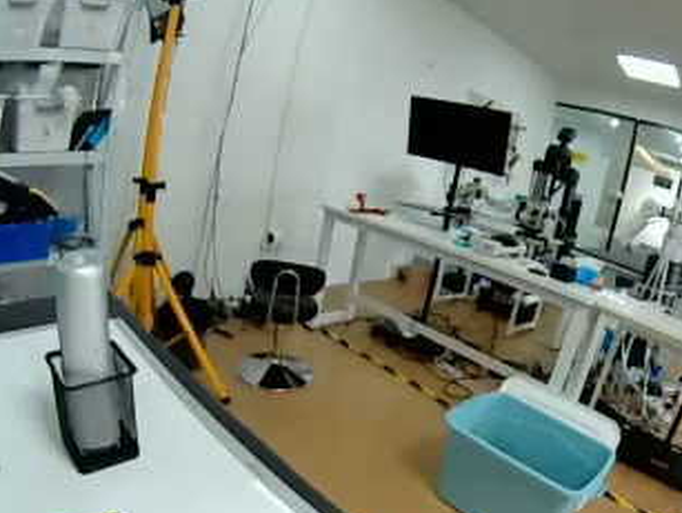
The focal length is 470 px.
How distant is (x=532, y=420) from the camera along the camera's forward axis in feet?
4.915

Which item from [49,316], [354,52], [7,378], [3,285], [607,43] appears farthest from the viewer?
[607,43]

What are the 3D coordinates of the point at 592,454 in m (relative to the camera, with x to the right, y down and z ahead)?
(0.851, 0.659, 1.324)

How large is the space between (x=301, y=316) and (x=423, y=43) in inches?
107.65

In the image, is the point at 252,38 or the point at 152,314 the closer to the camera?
the point at 152,314

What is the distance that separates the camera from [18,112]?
148.9 cm

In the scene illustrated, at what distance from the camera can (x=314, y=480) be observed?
58.79 inches

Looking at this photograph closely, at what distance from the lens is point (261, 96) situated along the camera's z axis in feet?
9.098

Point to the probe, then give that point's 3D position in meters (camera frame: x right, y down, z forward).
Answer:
(83, 316), at (-0.224, 0.043, 0.358)

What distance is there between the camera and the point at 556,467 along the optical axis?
1405mm

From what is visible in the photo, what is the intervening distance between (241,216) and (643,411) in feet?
8.764

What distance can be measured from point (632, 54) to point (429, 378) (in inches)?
142.54

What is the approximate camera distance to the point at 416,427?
190.5cm

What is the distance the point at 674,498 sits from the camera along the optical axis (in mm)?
1443

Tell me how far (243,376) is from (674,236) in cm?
244.3

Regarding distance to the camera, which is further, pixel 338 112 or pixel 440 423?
pixel 338 112

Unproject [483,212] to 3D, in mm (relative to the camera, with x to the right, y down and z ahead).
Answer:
(1026, -341, 3304)

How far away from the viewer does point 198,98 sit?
2506 mm
